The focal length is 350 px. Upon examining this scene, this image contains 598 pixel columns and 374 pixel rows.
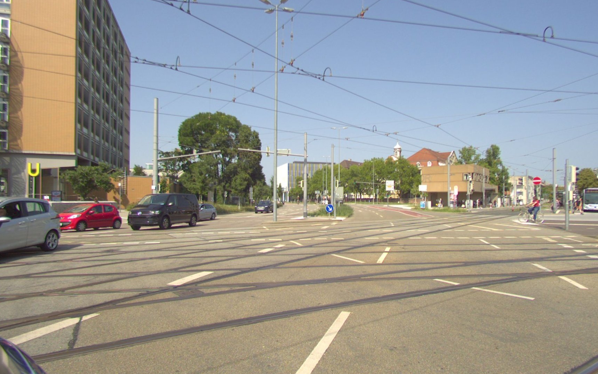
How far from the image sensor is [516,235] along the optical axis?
14.0 m

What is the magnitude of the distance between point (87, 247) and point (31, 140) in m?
46.8

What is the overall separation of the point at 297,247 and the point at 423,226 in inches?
435

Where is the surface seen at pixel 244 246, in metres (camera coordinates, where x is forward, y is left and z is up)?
(11.01, 1.74, -1.84)

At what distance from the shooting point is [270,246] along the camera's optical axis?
1102 cm

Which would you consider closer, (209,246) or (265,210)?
(209,246)

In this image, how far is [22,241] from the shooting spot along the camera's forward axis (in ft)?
30.7

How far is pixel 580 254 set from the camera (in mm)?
9201

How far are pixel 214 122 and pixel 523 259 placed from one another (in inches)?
2697

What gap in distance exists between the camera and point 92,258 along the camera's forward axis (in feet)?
28.7

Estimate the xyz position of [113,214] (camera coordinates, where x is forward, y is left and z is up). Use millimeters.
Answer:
(19707, 10445, -1530)

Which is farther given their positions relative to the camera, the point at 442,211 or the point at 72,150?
the point at 72,150

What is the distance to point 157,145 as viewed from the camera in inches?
1268

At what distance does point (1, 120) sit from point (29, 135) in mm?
3220

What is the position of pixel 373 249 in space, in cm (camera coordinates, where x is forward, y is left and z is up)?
(1013, -218, -179)

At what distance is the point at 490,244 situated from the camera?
447 inches

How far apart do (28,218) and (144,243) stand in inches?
132

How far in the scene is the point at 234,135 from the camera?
78110 millimetres

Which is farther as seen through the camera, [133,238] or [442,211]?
[442,211]

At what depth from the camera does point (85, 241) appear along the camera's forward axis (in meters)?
12.6

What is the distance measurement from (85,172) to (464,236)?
48958 millimetres

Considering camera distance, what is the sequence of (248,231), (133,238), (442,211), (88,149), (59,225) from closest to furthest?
1. (59,225)
2. (133,238)
3. (248,231)
4. (442,211)
5. (88,149)

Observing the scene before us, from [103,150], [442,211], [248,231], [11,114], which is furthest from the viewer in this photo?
[103,150]
